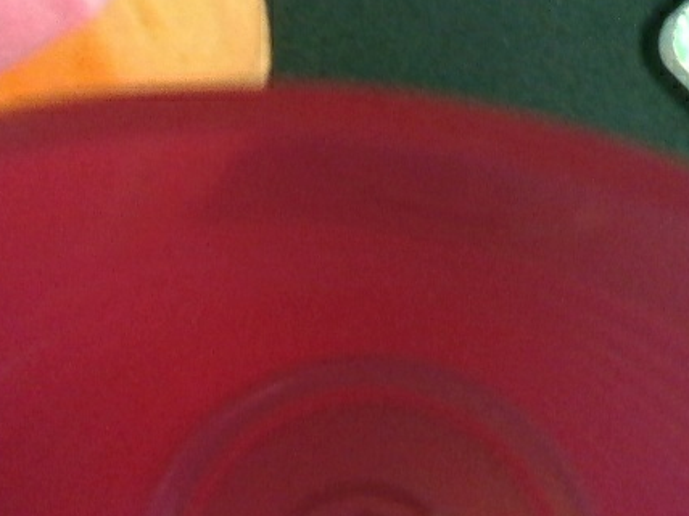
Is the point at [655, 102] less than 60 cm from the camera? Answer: Yes
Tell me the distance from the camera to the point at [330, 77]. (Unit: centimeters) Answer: About 24.7 cm
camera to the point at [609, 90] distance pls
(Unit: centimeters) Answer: About 24.8 cm
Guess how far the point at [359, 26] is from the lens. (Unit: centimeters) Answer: About 24.6 cm
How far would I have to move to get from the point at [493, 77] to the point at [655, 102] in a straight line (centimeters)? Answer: About 4.1 cm
